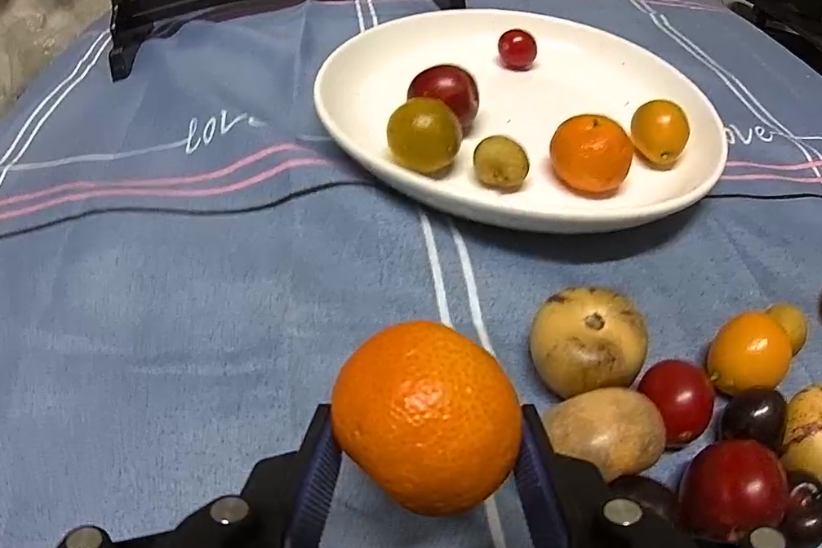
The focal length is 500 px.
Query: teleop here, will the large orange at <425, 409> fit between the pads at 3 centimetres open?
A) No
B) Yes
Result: A)
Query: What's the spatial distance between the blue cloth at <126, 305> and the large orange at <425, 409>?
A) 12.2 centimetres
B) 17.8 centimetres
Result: B)
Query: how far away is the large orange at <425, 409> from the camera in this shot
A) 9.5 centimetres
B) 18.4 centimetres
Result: A)
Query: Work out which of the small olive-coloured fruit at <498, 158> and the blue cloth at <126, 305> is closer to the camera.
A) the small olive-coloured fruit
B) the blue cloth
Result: B)
